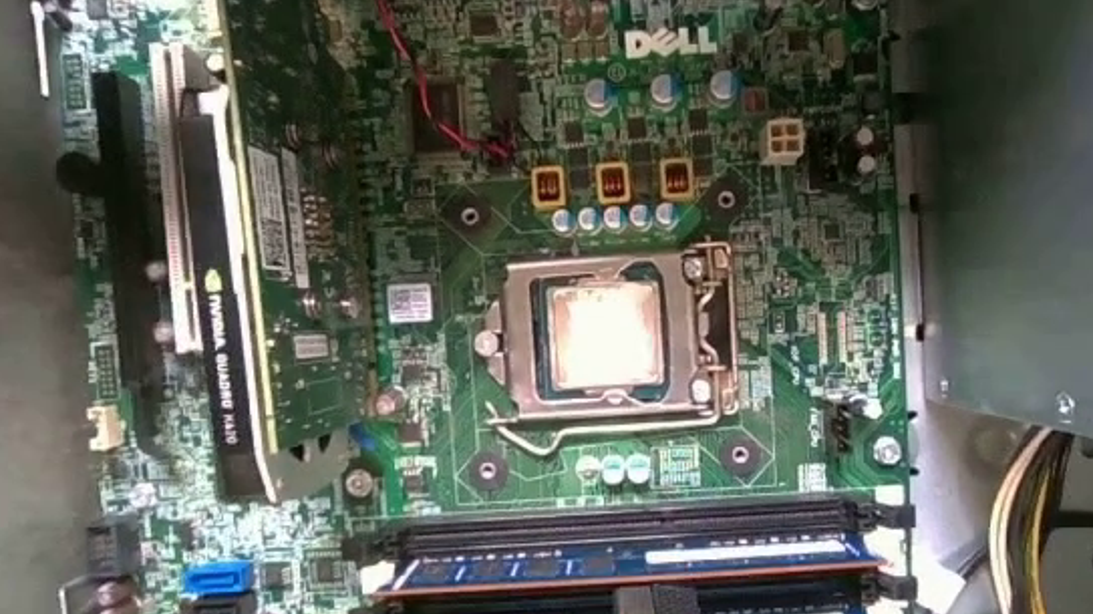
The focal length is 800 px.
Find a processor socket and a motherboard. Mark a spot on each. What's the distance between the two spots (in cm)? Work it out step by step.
Processor socket: at (590, 337), depth: about 23.0 cm
Motherboard: at (554, 264), depth: about 23.0 cm
Gap across the image: about 2.3 cm
Depth gap = 23.0 - 23.0 = 0.0 cm
Total distance = sqrt(gap across the image^2 + depth gap^2) = sqrt(2.3^2 + 0.0^2) = 2.3 cm
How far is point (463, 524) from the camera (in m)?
0.234
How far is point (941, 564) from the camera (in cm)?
24.4
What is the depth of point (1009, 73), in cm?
18.2
